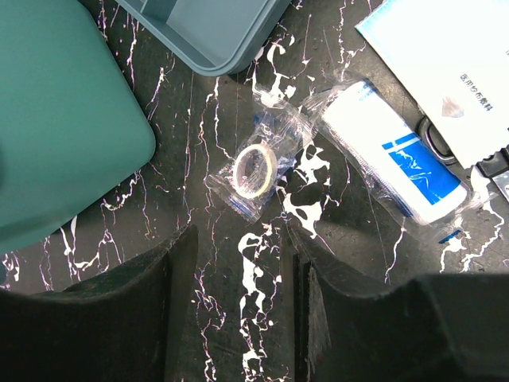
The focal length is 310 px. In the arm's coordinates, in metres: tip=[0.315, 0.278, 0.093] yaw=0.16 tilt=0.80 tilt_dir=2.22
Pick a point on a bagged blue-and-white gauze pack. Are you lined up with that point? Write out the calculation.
Bagged blue-and-white gauze pack: at (390, 163)
Where the gripper would land, going straight down: (288, 198)
Error right in the image ≈ 0.064 m
Error up in the image ≈ 0.030 m
Image right, in the arm's axes = (cos(yaw), sin(yaw)) = (cos(0.16), sin(0.16)) = (0.987, 0.159)
Image up, in the arm's axes = (-sin(yaw), cos(yaw)) = (-0.159, 0.987)
Move = error right × image right + error up × image up = 0.064 × (0.987, 0.159) + 0.030 × (-0.159, 0.987) = (0.058, 0.040) m
Goal = tip + move = (0.315, 0.278) + (0.058, 0.040) = (0.373, 0.318) m
Distance to move = √(0.058² + 0.040²) = 0.070 m
Lined up (within 0.02 m)? 0.070 ≥ 0.02, so no
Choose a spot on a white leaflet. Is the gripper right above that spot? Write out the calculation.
White leaflet: at (445, 56)
Where the gripper would land, going straight down: (288, 198)
Error right in the image ≈ 0.085 m
Error up in the image ≈ 0.085 m
Image right, in the arm's axes = (cos(yaw), sin(yaw)) = (cos(0.16), sin(0.16)) = (0.987, 0.159)
Image up, in the arm's axes = (-sin(yaw), cos(yaw)) = (-0.159, 0.987)
Move = error right × image right + error up × image up = 0.085 × (0.987, 0.159) + 0.085 × (-0.159, 0.987) = (0.070, 0.097) m
Goal = tip + move = (0.315, 0.278) + (0.070, 0.097) = (0.385, 0.375) m
Distance to move = √(0.070² + 0.097²) = 0.120 m
Lined up (within 0.02 m)? 0.120 ≥ 0.02, so no
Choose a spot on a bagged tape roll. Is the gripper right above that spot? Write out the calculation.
Bagged tape roll: at (254, 171)
Where the gripper would land, going straight down: (288, 198)
Error right in the image ≈ -0.020 m
Error up in the image ≈ 0.019 m
Image right, in the arm's axes = (cos(yaw), sin(yaw)) = (cos(0.16), sin(0.16)) = (0.987, 0.159)
Image up, in the arm's axes = (-sin(yaw), cos(yaw)) = (-0.159, 0.987)
Move = error right × image right + error up × image up = -0.020 × (0.987, 0.159) + 0.019 × (-0.159, 0.987) = (-0.023, 0.016) m
Goal = tip + move = (0.315, 0.278) + (-0.023, 0.016) = (0.292, 0.294) m
Distance to move = √((-0.023)² + 0.016²) = 0.028 m
Lined up (within 0.02 m)? 0.028 ≥ 0.02, so no
